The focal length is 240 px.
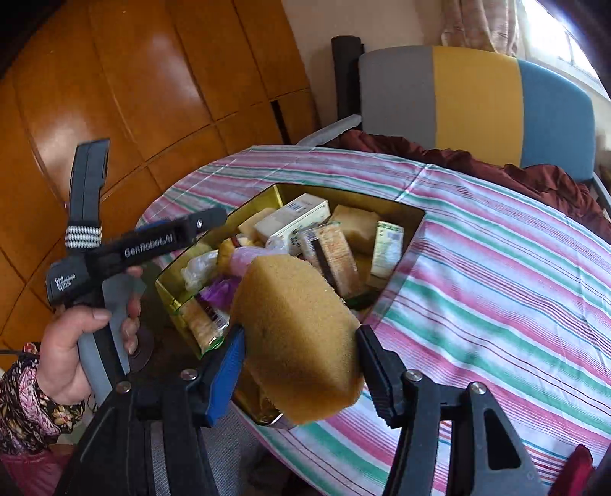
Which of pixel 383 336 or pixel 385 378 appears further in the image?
pixel 383 336

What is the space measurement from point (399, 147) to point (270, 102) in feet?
3.079

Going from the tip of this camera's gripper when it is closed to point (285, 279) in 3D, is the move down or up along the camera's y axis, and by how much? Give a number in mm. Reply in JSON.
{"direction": "up", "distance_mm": 30}

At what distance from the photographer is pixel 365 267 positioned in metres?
0.277

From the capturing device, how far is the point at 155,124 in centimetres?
73.7

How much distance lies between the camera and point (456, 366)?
0.555 ft

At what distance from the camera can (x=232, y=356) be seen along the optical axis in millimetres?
93

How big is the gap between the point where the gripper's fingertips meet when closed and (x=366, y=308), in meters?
0.136

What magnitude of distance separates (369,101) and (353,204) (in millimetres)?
914

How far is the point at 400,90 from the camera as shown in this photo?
0.731 m

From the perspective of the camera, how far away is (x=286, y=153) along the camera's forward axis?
0.687 metres

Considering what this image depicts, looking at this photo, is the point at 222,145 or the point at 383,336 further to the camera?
the point at 222,145

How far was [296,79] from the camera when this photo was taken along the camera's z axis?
3.747ft

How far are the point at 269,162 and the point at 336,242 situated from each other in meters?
0.515

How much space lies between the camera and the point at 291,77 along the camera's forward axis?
1116 mm

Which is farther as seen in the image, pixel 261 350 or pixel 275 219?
pixel 275 219

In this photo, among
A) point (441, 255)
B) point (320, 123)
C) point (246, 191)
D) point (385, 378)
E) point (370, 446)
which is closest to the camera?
point (385, 378)

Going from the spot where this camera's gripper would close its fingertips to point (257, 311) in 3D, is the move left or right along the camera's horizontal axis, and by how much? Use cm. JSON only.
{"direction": "left", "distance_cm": 2.1}

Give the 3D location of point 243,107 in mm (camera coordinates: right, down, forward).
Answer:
(-298, -841, 1006)

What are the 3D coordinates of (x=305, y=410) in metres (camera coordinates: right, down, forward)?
(0.003, 0.070, 0.099)

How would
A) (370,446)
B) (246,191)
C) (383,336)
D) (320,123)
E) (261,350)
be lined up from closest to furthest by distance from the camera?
(261,350) < (370,446) < (383,336) < (246,191) < (320,123)

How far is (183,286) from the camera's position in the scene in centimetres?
34.1

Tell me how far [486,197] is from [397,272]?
0.991 feet

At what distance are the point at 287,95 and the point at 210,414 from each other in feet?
5.086

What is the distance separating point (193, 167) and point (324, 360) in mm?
1122

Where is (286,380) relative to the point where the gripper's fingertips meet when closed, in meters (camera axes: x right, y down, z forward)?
(-0.008, 0.016, -0.030)

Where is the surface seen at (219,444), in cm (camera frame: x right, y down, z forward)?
(-10.3, 22.6, 22.1)
